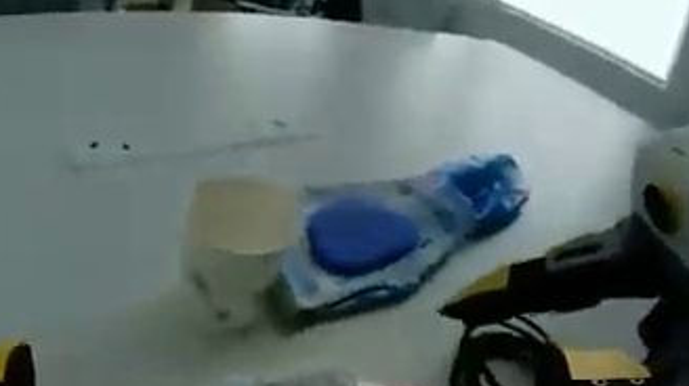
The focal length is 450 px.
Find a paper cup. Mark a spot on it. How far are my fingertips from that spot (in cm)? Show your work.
Where the fingertips would meet: at (300, 311), depth ≈ 12.4 cm
Paper cup: at (246, 225), depth ≈ 24.9 cm
Ahead = object depth − fingertip depth = 24.9 − 12.4 = 12.5 cm
Right of the fingertips ≈ -3.3 cm
Down from the fingertips ≈ -0.2 cm
Total distance = √(ahead² + right² + down²) = √(12.5² + (-3.3)² + (-0.2)²) = 12.9 cm
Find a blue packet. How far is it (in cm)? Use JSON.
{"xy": [377, 238], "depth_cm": 34.9}
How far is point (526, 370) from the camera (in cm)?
26.3
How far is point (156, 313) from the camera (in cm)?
26.3
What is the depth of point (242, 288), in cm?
24.7
